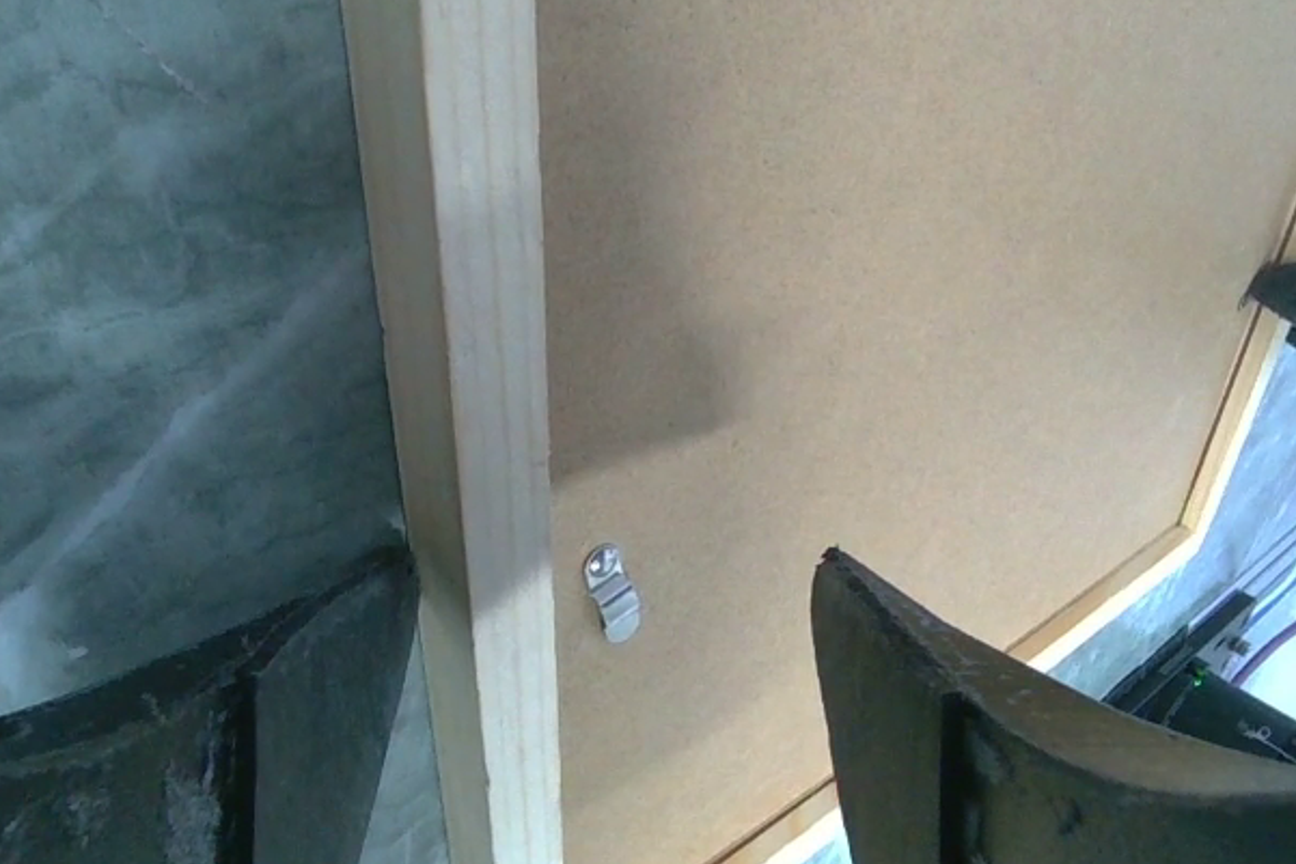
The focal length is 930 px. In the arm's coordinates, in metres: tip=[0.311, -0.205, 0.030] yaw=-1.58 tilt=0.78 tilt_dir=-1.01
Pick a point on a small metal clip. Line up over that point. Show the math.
Small metal clip: pixel (609, 587)
Spot straight below the gripper: (552, 524)
Error right in the image ≈ 0.012 m
Error up in the image ≈ -0.019 m
Image right, in the arm's axes = (cos(yaw), sin(yaw)) = (cos(-1.58), sin(-1.58)) = (-0.009, -1.000)
Image up, in the arm's axes = (-sin(yaw), cos(yaw)) = (1.000, -0.009)
Move = error right · image right + error up · image up = 0.012 · (-0.009, -1.000) + (-0.019) · (1.000, -0.009) = (-0.019, -0.012) m
New position = tip + move = (0.311, -0.205) + (-0.019, -0.012) = (0.292, -0.217) m
Distance to move = √((-0.019)² + (-0.012)²) = 0.022 m
Lined up already (within 0.02 m)? 0.022 ≥ 0.02, so no
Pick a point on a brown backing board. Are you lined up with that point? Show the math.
Brown backing board: pixel (928, 151)
Spot straight below the gripper: (552, 524)
Error right in the image ≈ 0.087 m
Error up in the image ≈ 0.053 m
Image right, in the arm's axes = (cos(yaw), sin(yaw)) = (cos(-1.58), sin(-1.58)) = (-0.009, -1.000)
Image up, in the arm's axes = (-sin(yaw), cos(yaw)) = (1.000, -0.009)
Move = error right · image right + error up · image up = 0.087 · (-0.009, -1.000) + 0.053 · (1.000, -0.009) = (0.052, -0.087) m
New position = tip + move = (0.311, -0.205) + (0.052, -0.087) = (0.363, -0.292) m
Distance to move = √(0.052² + (-0.087)²) = 0.101 m
Lined up (within 0.02 m)? 0.101 ≥ 0.02, so no
